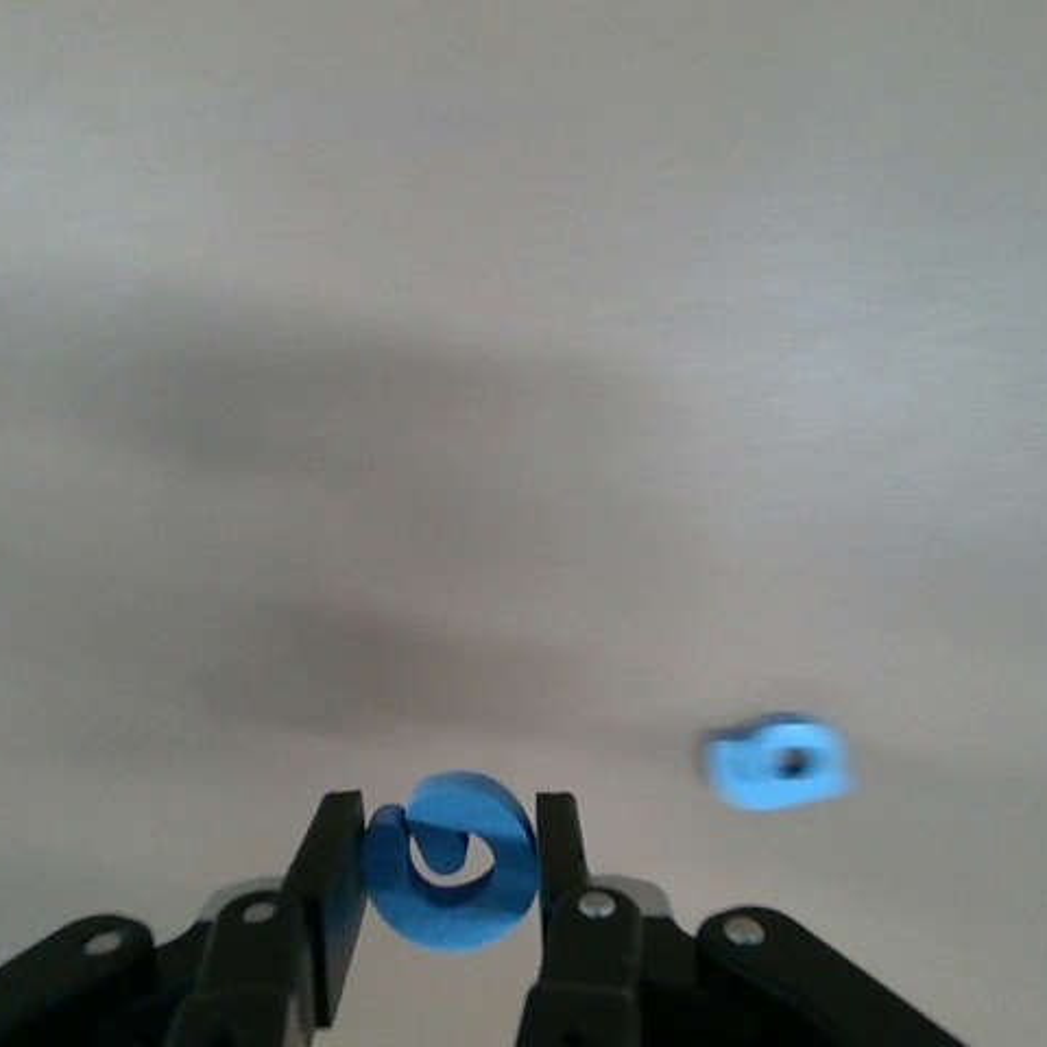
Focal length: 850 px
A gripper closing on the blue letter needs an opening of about 1.2 inches.
